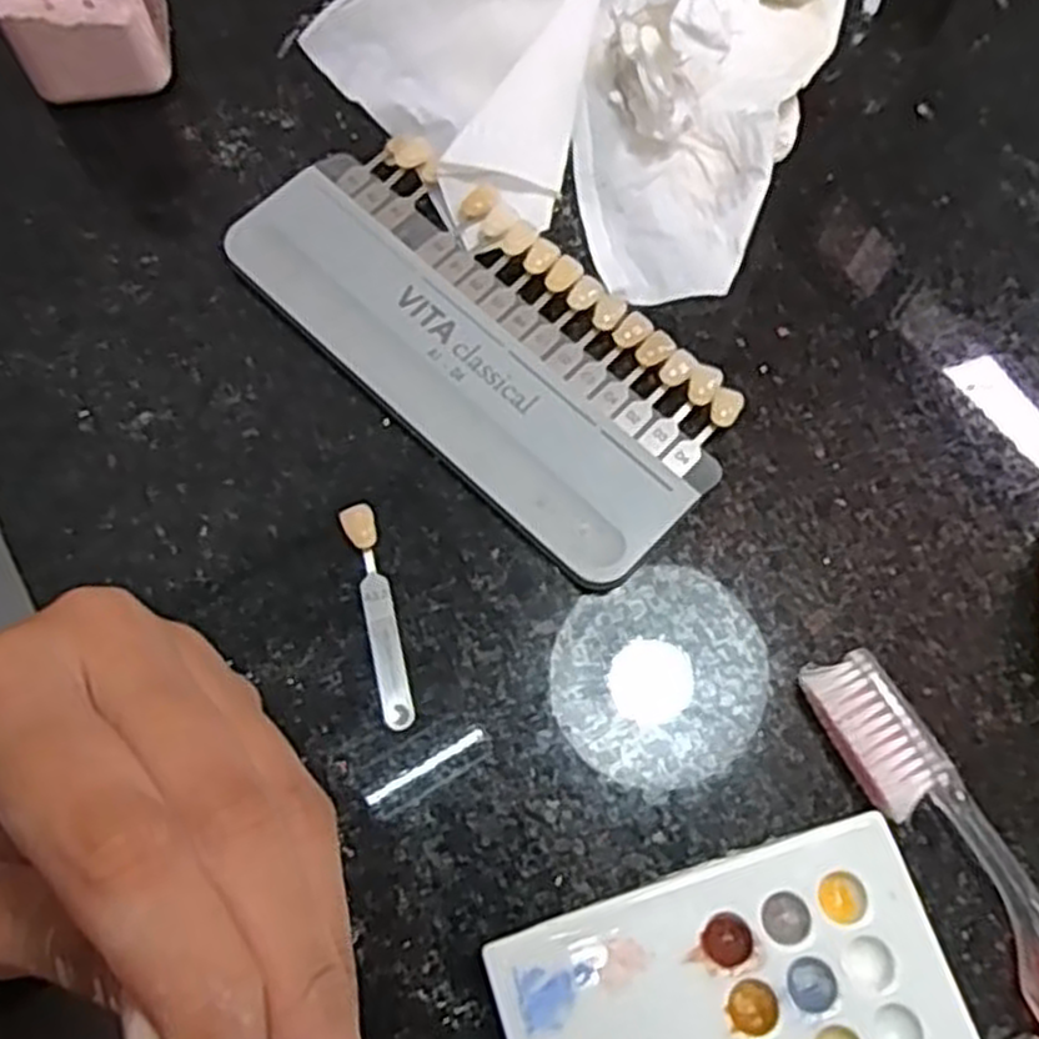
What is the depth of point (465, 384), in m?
0.260
